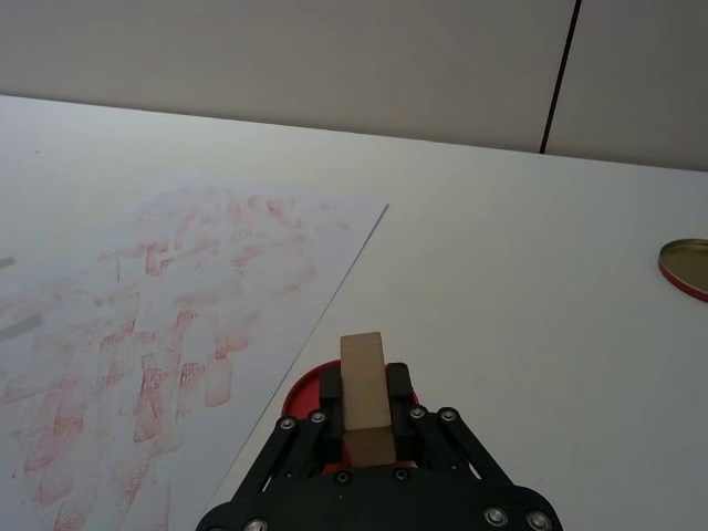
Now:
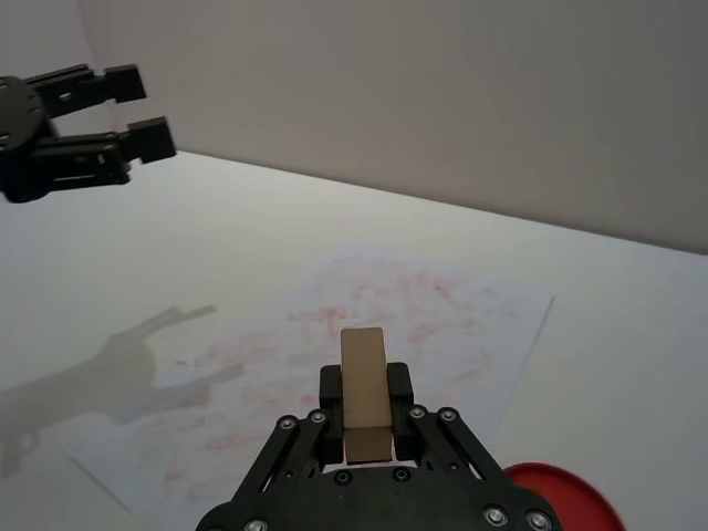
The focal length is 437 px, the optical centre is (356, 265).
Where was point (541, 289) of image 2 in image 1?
[375, 199]
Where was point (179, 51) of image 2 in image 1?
out of view
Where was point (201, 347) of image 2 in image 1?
out of view
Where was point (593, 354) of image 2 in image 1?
[416, 254]
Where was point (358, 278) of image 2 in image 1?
[186, 209]
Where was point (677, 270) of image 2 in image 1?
[503, 169]
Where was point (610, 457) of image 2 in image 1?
[416, 344]
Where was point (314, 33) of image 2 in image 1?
out of view
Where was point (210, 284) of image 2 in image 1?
[8, 235]
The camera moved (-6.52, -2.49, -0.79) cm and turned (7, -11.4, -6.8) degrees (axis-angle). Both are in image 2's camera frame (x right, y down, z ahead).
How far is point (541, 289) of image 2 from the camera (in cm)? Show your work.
Same point in image 1: (375, 199)
Lens distortion: small
Corrected for the turn = (375, 199) rotated by (-7, 11.4, 6.8) degrees = (468, 260)
Parallax in x = 468 - 541 = -73 px
Pixels from centre = 468 - 356 = 112 px
Depth = (focal length · move right - pixels from centre · move ahead) / parallax = (437 · (-6.52) - 112 · (-0.79)) / (-73) = (-2849.24 - (-88.48)) / (-73) = -2760.76 / (-73) = 37.8 cm
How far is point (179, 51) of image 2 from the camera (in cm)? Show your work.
Same point in image 1: out of view, so can't triangulate
Depth by eye ≈ 65.2 cm
